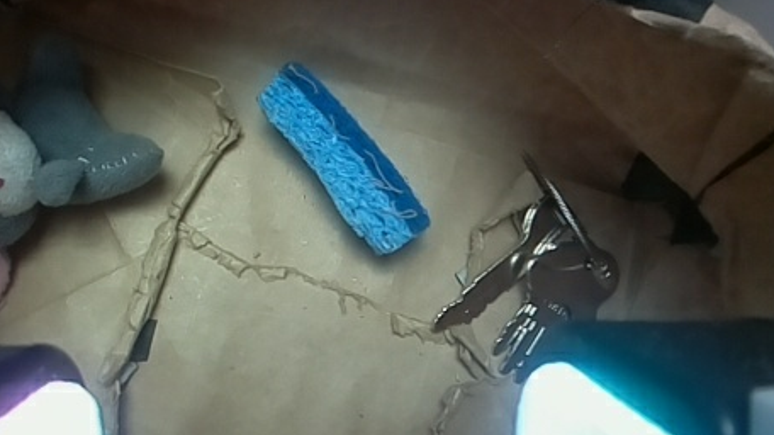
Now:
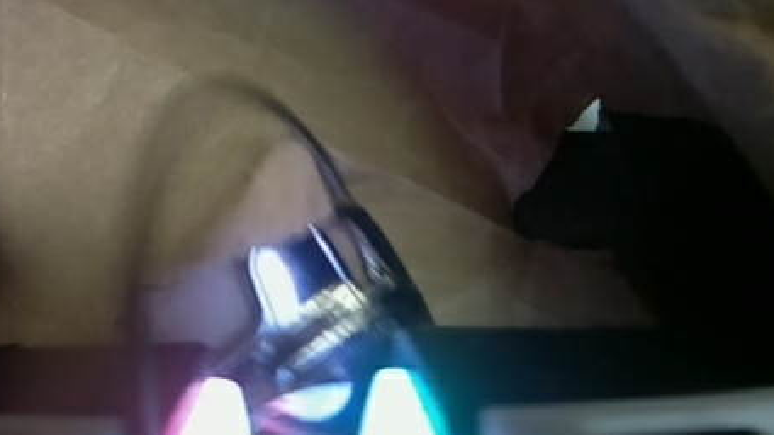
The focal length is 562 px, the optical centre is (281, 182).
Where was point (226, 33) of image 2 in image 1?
[491, 138]
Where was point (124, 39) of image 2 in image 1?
[457, 147]
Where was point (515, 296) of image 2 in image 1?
[629, 224]
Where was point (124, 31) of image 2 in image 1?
[456, 144]
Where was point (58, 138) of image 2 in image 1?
[442, 183]
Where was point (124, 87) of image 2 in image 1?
[460, 163]
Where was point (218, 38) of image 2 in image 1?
[488, 140]
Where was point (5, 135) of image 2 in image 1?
[426, 183]
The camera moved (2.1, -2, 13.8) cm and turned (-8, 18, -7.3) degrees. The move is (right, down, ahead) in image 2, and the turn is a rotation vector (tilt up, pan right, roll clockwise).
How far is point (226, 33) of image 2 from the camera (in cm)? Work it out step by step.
Match in image 1: (491, 138)
Lens distortion: small
With the camera's turn undone = (491, 138) rotated by (8, -18, 7.3) degrees = (316, 78)
Parallax in x = 316 - 226 = 90 px
Pixels from centre = 316 - 281 = 35 px
Depth = (focal length · move right - pixels from centre · move ahead) / parallax = (562 · 2.1 - 35 · 13.8) / 90 = (1180.2 - 483) / 90 = 697.2 / 90 = 7.7 cm
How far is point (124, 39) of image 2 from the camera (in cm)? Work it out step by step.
Match in image 1: (457, 147)
Lens distortion: small
With the camera's turn undone = (457, 147) rotated by (8, -18, 7.3) degrees = (284, 81)
Parallax in x = 284 - 124 = 160 px
Pixels from centre = 284 - 281 = 3 px
Depth = (focal length · move right - pixels from centre · move ahead) / parallax = (562 · 2.1 - 3 · 13.8) / 160 = (1180.2 - 41.4) / 160 = 1138.8 / 160 = 7.1 cm
